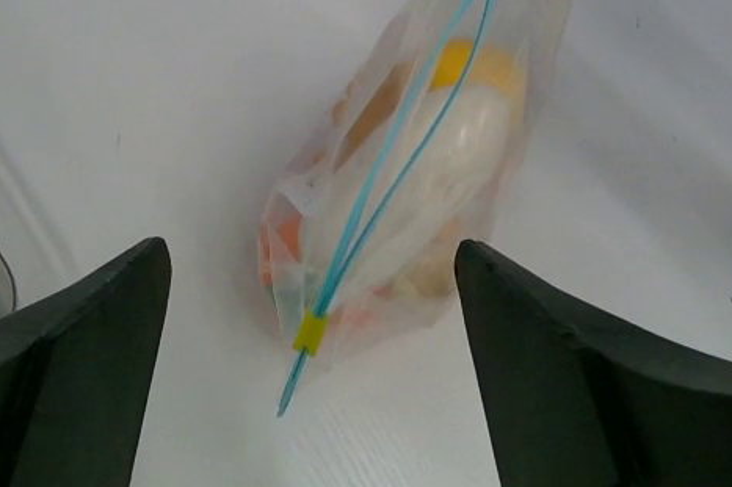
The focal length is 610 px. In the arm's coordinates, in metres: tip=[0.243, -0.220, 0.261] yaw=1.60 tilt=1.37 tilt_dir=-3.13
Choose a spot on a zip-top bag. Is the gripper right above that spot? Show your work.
Zip-top bag: at (339, 190)
Where the gripper would land: (275, 410)
Error right in the picture ~ 0.020 m
Error up in the picture ~ 0.080 m
Picture right, in the arm's axes = (cos(yaw), sin(yaw)) = (cos(1.60), sin(1.60)) = (-0.029, 1.000)
Picture up, in the arm's axes = (-sin(yaw), cos(yaw)) = (-1.000, -0.029)
Move = error right * picture right + error up * picture up = 0.020 * (-0.029, 1.000) + 0.080 * (-1.000, -0.029) = (-0.081, 0.018) m
Goal = tip + move = (0.243, -0.220) + (-0.081, 0.018) = (0.162, -0.202) m
Distance to move = sqrt((-0.081)**2 + 0.018**2) = 0.083 m
Lined up (within 0.02 m)? 0.083 >= 0.02, so no
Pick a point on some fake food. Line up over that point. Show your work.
Fake food: at (472, 111)
Where the gripper would land: (275, 410)
Error right in the picture ~ 0.076 m
Error up in the picture ~ 0.105 m
Picture right, in the arm's axes = (cos(yaw), sin(yaw)) = (cos(1.60), sin(1.60)) = (-0.029, 1.000)
Picture up, in the arm's axes = (-sin(yaw), cos(yaw)) = (-1.000, -0.029)
Move = error right * picture right + error up * picture up = 0.076 * (-0.029, 1.000) + 0.105 * (-1.000, -0.029) = (-0.107, 0.073) m
Goal = tip + move = (0.243, -0.220) + (-0.107, 0.073) = (0.136, -0.147) m
Distance to move = sqrt((-0.107)**2 + 0.073**2) = 0.130 m
Lined up before the move (within 0.02 m)? 0.130 >= 0.02, so no
